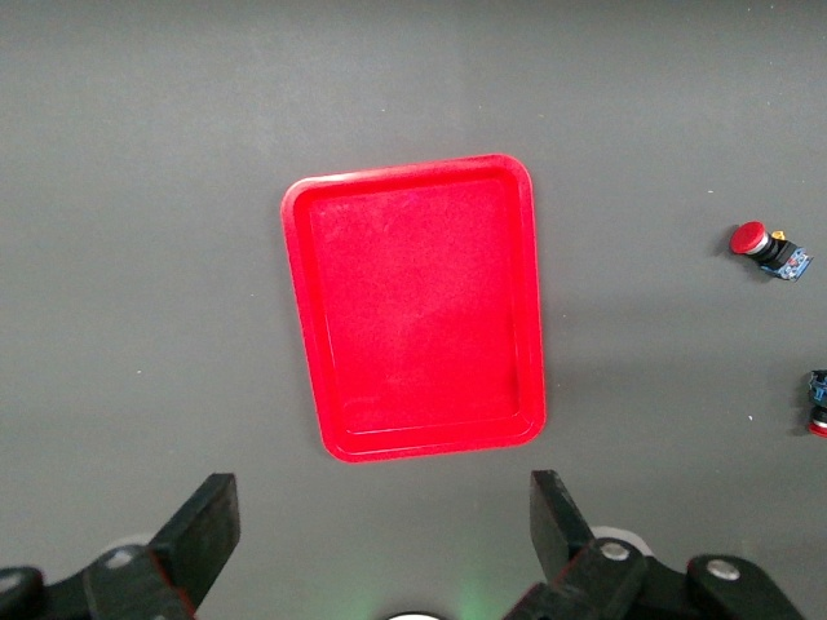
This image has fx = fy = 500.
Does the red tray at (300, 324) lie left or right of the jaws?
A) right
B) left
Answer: B
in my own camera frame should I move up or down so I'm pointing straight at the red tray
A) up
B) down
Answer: A
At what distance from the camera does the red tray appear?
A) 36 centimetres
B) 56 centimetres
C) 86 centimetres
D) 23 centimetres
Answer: B
